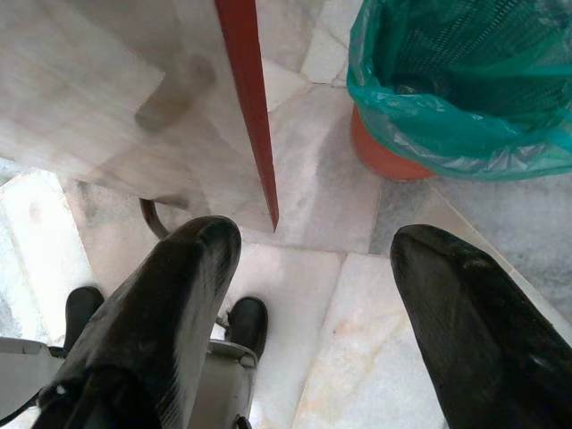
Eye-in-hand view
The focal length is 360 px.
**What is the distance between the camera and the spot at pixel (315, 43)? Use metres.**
0.687 m.

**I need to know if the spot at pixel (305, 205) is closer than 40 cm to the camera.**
No.

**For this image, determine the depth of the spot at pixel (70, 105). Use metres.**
0.140 m.

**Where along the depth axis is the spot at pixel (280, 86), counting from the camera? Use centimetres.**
68.3 cm.

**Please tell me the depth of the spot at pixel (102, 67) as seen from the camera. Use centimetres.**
9.8 cm.

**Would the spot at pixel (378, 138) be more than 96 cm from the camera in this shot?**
No.

